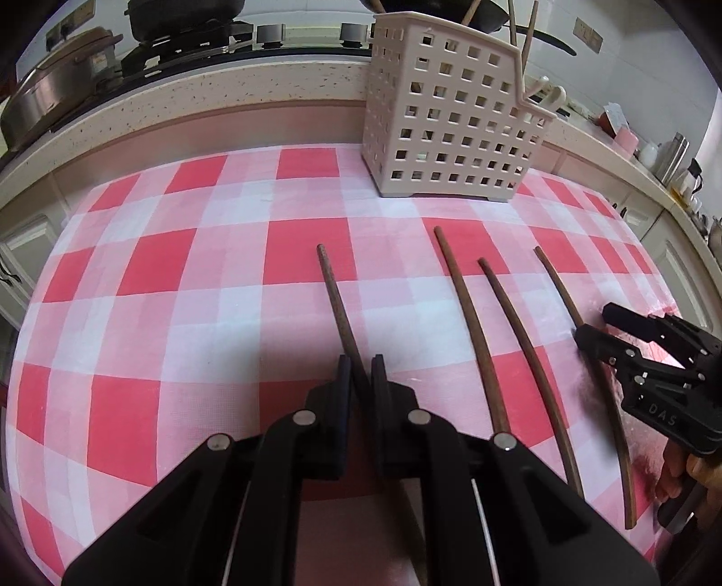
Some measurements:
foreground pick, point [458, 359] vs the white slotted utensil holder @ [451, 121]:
point [458, 359]
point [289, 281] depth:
15.9 cm
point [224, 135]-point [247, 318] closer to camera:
point [247, 318]
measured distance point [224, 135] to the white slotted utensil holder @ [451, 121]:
21.9 cm
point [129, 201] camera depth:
19.3 cm
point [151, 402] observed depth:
10.6 cm
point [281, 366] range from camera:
13.0 cm
